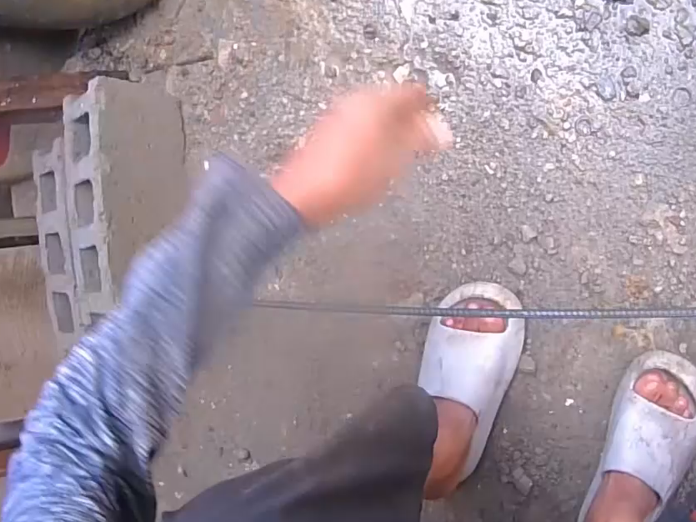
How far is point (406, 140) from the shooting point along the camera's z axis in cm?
37.1

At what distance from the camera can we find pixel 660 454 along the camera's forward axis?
1.502 feet

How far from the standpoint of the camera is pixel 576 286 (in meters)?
0.57

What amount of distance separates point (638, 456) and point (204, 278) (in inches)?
19.06

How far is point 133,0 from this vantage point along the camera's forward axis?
2.653ft

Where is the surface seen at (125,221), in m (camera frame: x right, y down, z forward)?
(-0.352, -0.058, 0.755)

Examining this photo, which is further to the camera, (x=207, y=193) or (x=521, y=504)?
(x=521, y=504)

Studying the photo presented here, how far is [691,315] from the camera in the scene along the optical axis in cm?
49.1

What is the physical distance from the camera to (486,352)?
0.58 m

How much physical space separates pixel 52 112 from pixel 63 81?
0.224 feet

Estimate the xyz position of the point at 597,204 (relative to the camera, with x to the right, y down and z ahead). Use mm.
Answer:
(294, -63, 553)

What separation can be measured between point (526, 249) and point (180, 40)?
71.1 centimetres

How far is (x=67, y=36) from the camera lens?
1.00 meters

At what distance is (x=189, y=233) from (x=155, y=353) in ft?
0.27

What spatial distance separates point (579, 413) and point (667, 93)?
40.1 centimetres

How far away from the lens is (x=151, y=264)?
0.33 meters

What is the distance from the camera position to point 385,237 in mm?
699

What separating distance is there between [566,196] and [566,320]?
15.1 centimetres

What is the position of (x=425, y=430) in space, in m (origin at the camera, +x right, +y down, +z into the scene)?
(0.063, 0.141, 0.406)
